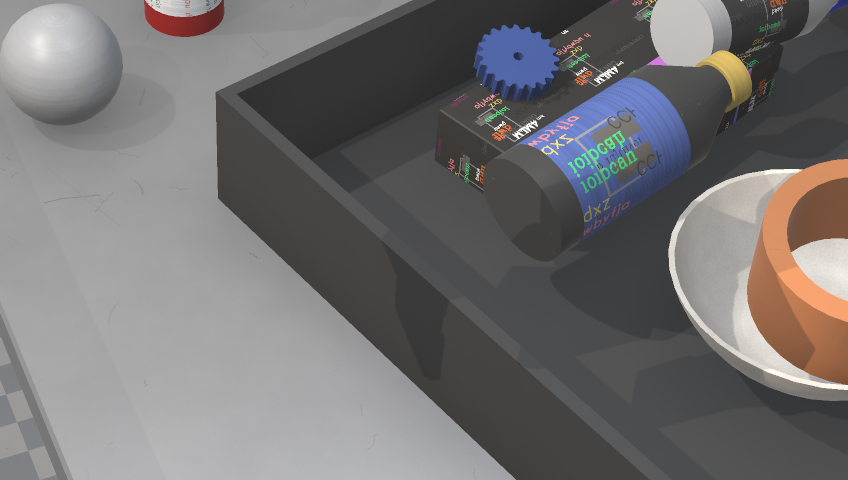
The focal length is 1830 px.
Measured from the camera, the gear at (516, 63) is 994 millimeters away.
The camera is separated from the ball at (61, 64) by 971 millimeters.
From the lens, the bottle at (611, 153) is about 891 millimeters away.
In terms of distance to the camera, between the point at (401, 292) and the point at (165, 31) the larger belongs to the point at (165, 31).
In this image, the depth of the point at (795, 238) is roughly 893 millimeters.
